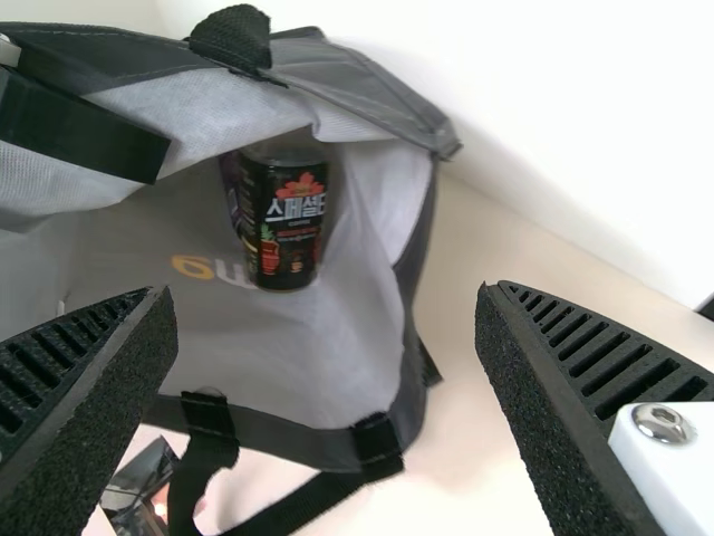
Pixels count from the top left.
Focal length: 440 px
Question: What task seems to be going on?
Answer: Reaching for an item in a container

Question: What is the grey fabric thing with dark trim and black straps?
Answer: It is an open fabric bag.

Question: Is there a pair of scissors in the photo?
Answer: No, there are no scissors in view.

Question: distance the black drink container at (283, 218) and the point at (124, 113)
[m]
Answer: 0.168 m

